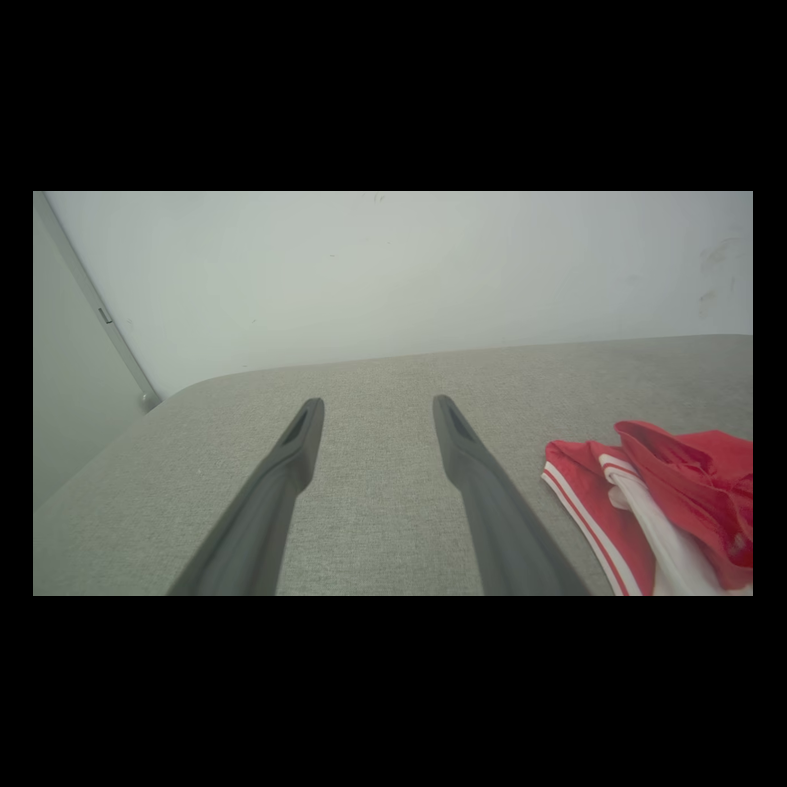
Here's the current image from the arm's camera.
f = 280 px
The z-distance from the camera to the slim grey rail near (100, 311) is 61.1 centimeters.
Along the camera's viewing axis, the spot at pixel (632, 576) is 16.1 centimeters out.
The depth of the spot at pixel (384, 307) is 61.7 centimeters.
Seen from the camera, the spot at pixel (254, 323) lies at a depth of 64.4 centimeters.
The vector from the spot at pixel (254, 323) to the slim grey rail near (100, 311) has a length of 36.9 centimeters.
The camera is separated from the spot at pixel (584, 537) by 18.7 centimeters.
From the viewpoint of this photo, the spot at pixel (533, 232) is 54.2 centimeters away.
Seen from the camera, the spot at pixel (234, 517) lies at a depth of 6.1 centimeters.
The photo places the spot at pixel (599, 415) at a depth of 28.5 centimeters.
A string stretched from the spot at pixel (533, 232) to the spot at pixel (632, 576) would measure 58.6 centimeters.
